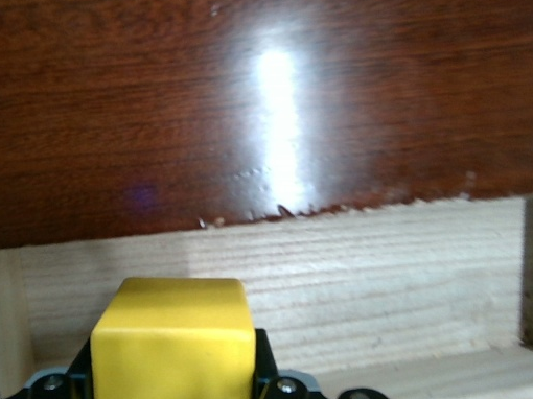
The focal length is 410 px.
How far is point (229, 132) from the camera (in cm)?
13.2
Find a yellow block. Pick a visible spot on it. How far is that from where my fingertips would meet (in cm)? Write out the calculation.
Where the fingertips would meet: at (182, 350), depth ~ 16.4 cm
Yellow block: at (172, 342), depth ~ 12.7 cm
Ahead = object depth - fingertip depth = 12.7 - 16.4 = -3.7 cm
Right of the fingertips ~ -0.1 cm
Down from the fingertips ~ -1.6 cm
Distance = sqrt(ahead**2 + right**2 + down**2) = sqrt((-3.7)**2 + (-0.1)**2 + (-1.6)**2) = 4.0 cm
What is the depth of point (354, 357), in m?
0.25
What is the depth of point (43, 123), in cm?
12.6
